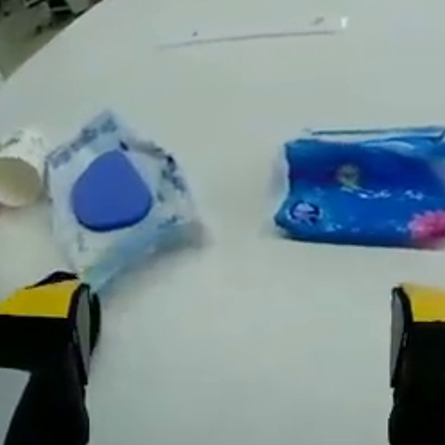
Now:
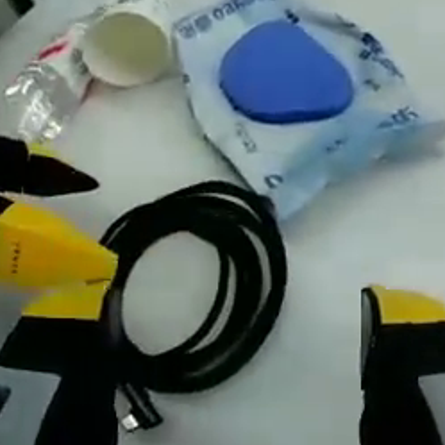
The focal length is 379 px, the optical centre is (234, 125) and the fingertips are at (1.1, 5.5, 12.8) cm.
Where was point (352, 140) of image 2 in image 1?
[139, 240]
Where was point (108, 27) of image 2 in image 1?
out of view
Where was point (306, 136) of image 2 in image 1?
[115, 239]
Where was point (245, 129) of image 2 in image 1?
[82, 236]
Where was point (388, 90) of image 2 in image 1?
[170, 201]
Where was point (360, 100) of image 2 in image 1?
[153, 210]
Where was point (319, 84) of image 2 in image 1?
[128, 201]
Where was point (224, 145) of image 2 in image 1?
[68, 248]
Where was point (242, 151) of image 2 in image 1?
[77, 251]
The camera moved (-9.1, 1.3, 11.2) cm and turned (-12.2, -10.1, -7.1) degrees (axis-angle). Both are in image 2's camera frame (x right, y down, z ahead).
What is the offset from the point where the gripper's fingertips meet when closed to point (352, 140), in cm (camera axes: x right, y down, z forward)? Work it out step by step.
Match in image 1: (139, 240)
Lens distortion: too large to triangulate
Estimated depth ≈ 17.9 cm
Right of the camera ≈ 5.8 cm
Down from the camera ≈ 0.7 cm
Offset = (right, down, depth) - fingertips = (5.8, 0.7, 17.9) - (1.1, 5.5, 12.8) = (4.7, -4.8, 5.1) cm
Between the fingers? no
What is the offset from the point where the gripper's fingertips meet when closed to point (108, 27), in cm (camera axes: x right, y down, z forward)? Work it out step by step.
Match in image 1: out of view, so can't triangulate
Estimated depth ≈ 27.5 cm
Right of the camera ≈ -9.8 cm
Down from the camera ≈ -7.6 cm
Offset = (right, down, depth) - fingertips = (-9.8, -7.6, 27.5) - (1.1, 5.5, 12.8) = (-10.9, -13.1, 14.7) cm
Between the fingers? no
